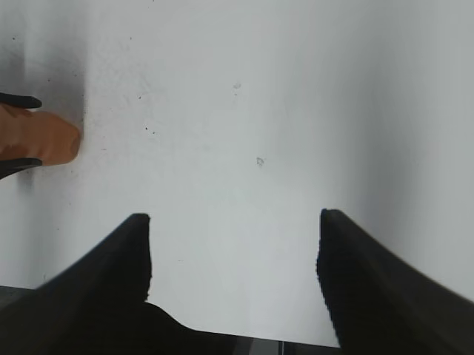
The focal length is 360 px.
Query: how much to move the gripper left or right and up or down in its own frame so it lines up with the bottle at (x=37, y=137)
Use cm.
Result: 18.9 cm to the left; 5.2 cm down
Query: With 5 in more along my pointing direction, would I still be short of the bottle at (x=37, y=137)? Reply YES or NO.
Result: YES
